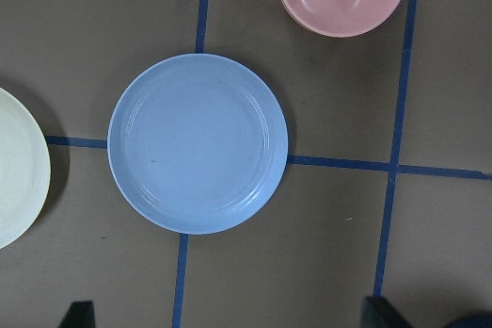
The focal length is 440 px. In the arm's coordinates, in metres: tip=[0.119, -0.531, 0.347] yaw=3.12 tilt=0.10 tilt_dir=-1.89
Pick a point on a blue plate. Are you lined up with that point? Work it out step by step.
Blue plate: at (198, 134)
Where the gripper would land: (196, 194)
Gap right in the picture ≈ 0.002 m
Gap up in the picture ≈ 0.070 m
Picture right, in the arm's axes = (cos(yaw), sin(yaw)) = (cos(3.12), sin(3.12)) = (-1.000, 0.022)
Picture up, in the arm's axes = (-sin(yaw), cos(yaw)) = (-0.022, -1.000)
Move = gap right × picture right + gap up × picture up = 0.002 × (-1.000, 0.022) + 0.070 × (-0.022, -1.000) = (-0.004, -0.070) m
Target = tip + move = (0.119, -0.531) + (-0.004, -0.070) = (0.115, -0.601) m
Distance to move = √((-0.004)² + (-0.070)²) = 0.070 m
Lined up (within 0.02 m)? 0.070 ≥ 0.02, so no
